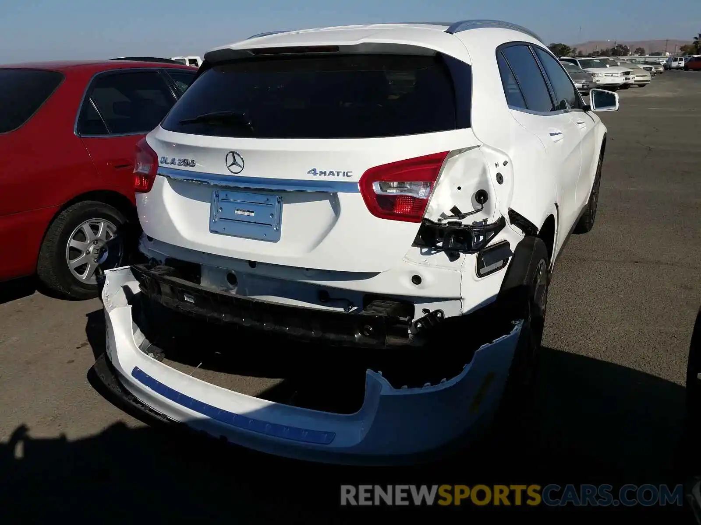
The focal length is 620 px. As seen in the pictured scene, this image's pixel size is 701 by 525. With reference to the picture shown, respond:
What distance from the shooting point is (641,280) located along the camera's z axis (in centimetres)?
476

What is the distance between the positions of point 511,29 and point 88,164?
9.95ft

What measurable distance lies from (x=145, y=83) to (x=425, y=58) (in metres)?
3.46

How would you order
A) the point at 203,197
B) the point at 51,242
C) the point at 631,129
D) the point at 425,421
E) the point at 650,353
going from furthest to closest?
the point at 631,129, the point at 51,242, the point at 650,353, the point at 203,197, the point at 425,421

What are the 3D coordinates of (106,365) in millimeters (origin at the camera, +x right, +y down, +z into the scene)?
(-1226, 516, 3105)

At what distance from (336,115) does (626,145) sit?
433 inches

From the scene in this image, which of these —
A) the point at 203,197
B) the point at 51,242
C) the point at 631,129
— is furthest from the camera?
the point at 631,129

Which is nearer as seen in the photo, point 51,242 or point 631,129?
point 51,242

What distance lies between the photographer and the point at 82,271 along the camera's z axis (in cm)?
464

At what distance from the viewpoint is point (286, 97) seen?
2650 mm

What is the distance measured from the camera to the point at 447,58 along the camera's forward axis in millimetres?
2584

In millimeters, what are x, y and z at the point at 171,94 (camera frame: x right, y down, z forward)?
(-1564, -1472, 5418)

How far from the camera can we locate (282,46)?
2764 mm

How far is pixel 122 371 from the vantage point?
2.83m

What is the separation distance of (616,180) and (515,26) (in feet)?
18.0

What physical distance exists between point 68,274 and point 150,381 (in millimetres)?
2188

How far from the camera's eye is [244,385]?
3254mm

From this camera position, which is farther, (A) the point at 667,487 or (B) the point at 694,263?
(B) the point at 694,263

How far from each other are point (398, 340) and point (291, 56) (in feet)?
4.46

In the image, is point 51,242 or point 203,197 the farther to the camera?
point 51,242

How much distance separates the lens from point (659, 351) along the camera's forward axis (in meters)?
3.61

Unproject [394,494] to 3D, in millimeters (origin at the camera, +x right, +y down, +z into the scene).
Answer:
(175, 933, 2488)

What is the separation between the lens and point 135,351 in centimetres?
289
